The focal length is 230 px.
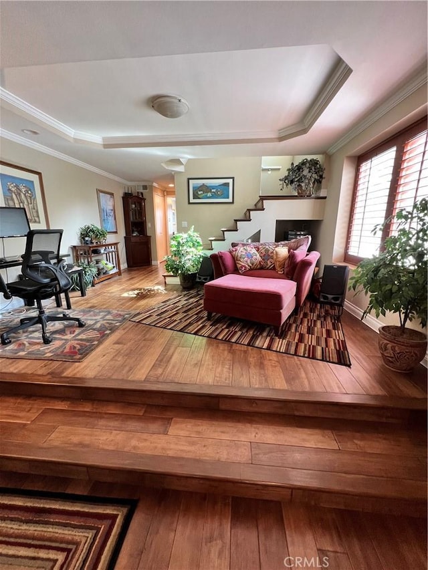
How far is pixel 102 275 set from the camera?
15.5 ft

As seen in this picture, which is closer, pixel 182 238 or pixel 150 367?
pixel 150 367

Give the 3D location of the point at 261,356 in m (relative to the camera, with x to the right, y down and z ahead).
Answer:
(0.40, 0.60, 1.92)

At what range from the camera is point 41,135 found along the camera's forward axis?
3.06m

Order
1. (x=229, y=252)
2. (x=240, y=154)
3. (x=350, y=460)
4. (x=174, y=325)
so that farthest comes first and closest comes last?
(x=240, y=154) > (x=229, y=252) > (x=174, y=325) > (x=350, y=460)

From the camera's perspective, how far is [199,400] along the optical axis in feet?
4.97

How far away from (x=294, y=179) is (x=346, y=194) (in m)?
0.97

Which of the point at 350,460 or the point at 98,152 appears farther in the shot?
the point at 98,152

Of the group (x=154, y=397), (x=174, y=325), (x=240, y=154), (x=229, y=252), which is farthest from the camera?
(x=240, y=154)

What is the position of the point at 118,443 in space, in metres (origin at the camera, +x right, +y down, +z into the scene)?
(-0.55, 0.91, 1.30)

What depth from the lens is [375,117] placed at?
2381mm

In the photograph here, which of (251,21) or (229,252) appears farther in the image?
(229,252)

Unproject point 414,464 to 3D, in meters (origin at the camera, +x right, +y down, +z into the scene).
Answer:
(1.04, 0.93, 1.18)

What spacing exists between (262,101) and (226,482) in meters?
3.29

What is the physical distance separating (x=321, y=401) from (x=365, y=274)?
0.95 meters

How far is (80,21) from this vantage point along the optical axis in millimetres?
1323

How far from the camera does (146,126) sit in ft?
10.1

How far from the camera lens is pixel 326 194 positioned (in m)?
3.71

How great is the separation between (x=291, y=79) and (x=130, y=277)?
4380 mm

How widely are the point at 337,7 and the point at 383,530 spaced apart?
260 centimetres

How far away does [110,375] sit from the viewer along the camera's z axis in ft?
5.50

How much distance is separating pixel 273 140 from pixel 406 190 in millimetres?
1911

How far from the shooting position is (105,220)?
5328mm
